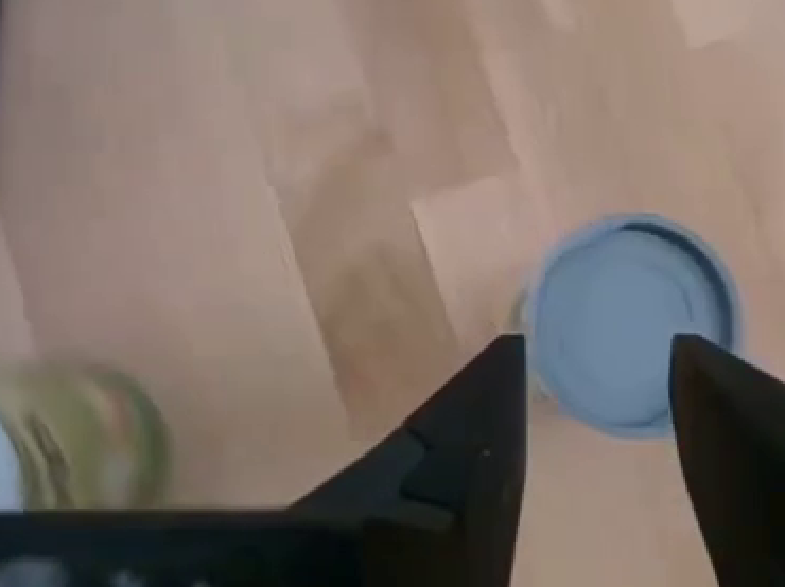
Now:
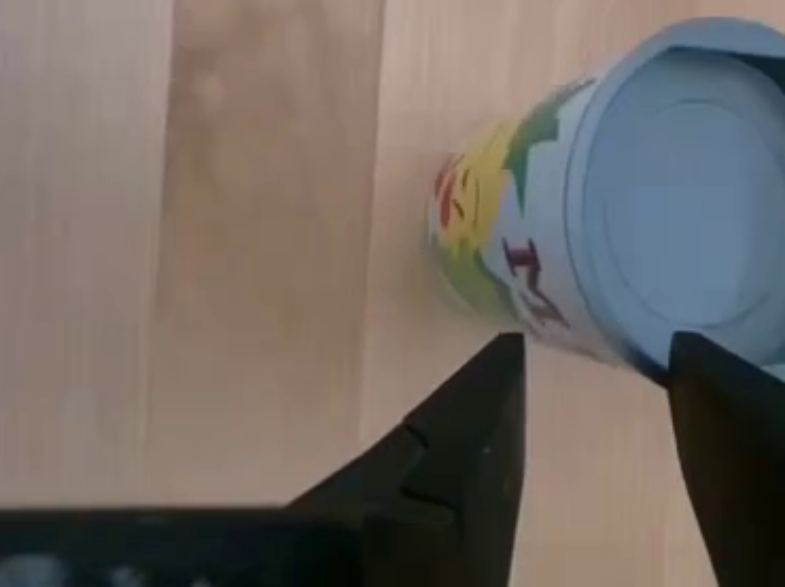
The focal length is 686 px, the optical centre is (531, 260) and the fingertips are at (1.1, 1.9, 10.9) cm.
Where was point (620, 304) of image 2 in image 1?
[587, 400]
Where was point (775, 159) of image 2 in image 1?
[677, 286]
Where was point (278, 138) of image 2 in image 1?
[397, 349]
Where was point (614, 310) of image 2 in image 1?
[584, 405]
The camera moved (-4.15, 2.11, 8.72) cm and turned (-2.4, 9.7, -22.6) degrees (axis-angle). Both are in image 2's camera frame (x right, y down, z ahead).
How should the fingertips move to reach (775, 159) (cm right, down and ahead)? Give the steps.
In image 1: (677, 286)
Lens distortion: small
Without the rotation = (677, 286) rotated by (2.4, -9.7, 22.6) degrees = (546, 288)
Disparity in x = 546 − 775 = -229 px
Pixels from centre = 546 − 531 = 15 px
Depth = (focal length × move right − pixels from centre × move ahead) ÷ disparity = (686 × (-4.15) − 15 × 8.72) ÷ (-229) = (-2846.9 − 130.8) ÷ (-229) = -2977.7 ÷ (-229) = 13.0 cm
Right of the camera = (x − centre x) × depth ÷ focal length = (775 − 531) × 13.0 ÷ 686 = 4.6 cm
Down from the camera = (y − centre y) × depth ÷ focal length = (159 − 260) × 13.0 ÷ 686 = -1.9 cm
Offset = (right, down, depth) − fingertips = (4.6, -1.9, 13.0) − (1.1, 1.9, 10.9) = (3.5, -3.8, 2.1) cm
Between the fingers? no
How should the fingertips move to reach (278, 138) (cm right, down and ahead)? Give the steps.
In image 1: (397, 349)
Lens distortion: small
Without the rotation = (397, 349) rotated by (2.4, -9.7, 22.6) degrees = (255, 240)
Disparity in y = 240 − 138 = 102 px
Pixels from centre = 240 − 260 = -20 px
Depth = (focal length × move down − pixels from centre × move ahead) ÷ disparity = (686 × 2.11 − (-20) × 8.72) ÷ 102 = (1447.46 − (-174.4)) ÷ 102 = 1621.86 ÷ 102 = 15.9 cm
Right of the camera = (x − centre x) × depth ÷ focal length = (278 − 531) × 15.9 ÷ 686 = -5.9 cm
Down from the camera = (y − centre y) × depth ÷ focal length = (138 − 260) × 15.9 ÷ 686 = -2.8 cm
Offset = (right, down, depth) − fingertips = (-5.9, -2.8, 15.9) − (1.1, 1.9, 10.9) = (-7.0, -4.7, 5.0) cm
Between the fingers? no
